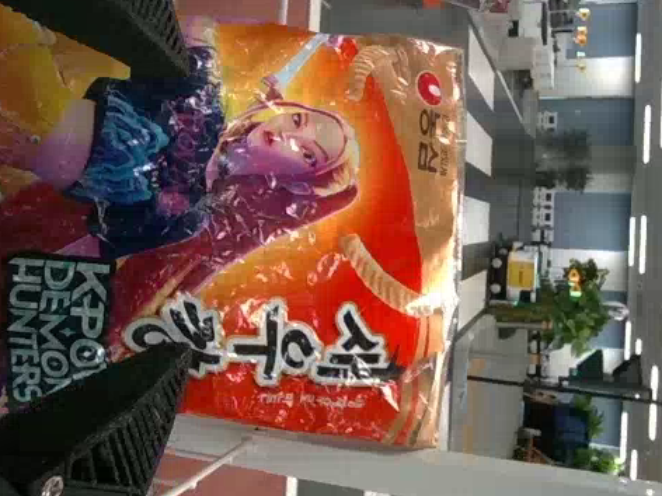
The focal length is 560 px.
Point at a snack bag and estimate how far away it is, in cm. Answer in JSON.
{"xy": [251, 210], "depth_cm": 19.0}
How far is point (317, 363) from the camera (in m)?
0.196
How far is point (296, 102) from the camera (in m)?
0.199
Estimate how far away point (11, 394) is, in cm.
17.7
